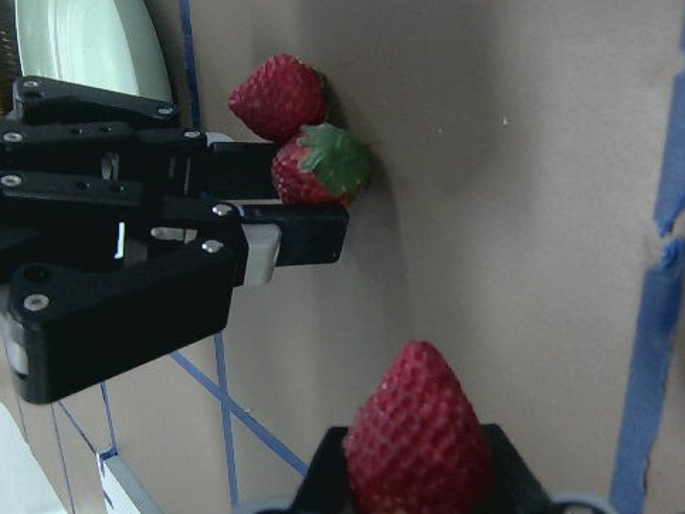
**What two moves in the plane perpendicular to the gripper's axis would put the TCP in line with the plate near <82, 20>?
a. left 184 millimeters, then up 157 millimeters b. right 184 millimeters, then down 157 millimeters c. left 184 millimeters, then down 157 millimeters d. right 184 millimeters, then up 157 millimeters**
a

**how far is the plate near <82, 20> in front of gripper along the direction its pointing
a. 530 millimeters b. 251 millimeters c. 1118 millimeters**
b

